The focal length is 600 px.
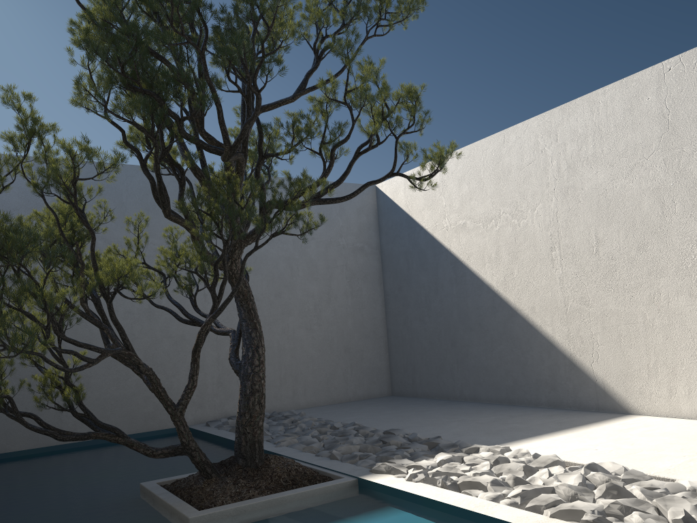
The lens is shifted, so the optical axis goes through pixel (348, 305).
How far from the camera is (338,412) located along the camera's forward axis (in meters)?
6.51

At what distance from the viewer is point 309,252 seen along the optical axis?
23.9ft

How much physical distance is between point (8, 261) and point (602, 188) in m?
4.57

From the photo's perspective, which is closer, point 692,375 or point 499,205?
point 692,375

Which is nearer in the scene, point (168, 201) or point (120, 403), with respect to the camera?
point (168, 201)

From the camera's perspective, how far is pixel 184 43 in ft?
8.07

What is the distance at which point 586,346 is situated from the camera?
210 inches

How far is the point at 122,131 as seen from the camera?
314cm

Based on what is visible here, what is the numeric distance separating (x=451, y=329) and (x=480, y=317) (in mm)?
480

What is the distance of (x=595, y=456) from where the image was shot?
3.60 metres

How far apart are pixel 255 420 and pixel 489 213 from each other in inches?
147

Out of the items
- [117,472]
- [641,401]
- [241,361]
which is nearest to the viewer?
[241,361]

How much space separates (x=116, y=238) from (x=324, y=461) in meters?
3.47

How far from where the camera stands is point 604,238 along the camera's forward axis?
5.13 meters

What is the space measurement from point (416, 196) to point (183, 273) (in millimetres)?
2857

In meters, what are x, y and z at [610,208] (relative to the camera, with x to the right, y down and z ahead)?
(2.21, -0.81, 5.07)

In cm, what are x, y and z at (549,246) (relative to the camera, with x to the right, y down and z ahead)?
(187, -55, 561)

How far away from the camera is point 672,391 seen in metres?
4.69

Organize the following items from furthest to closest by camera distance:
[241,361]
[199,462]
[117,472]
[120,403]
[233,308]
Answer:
[233,308] > [120,403] > [117,472] > [241,361] > [199,462]

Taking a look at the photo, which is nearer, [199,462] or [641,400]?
[199,462]

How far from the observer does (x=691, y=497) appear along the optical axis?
2701mm

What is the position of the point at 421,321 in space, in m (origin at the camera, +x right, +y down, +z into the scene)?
(0.88, 0.20, 7.22)

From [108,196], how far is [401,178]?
339 cm
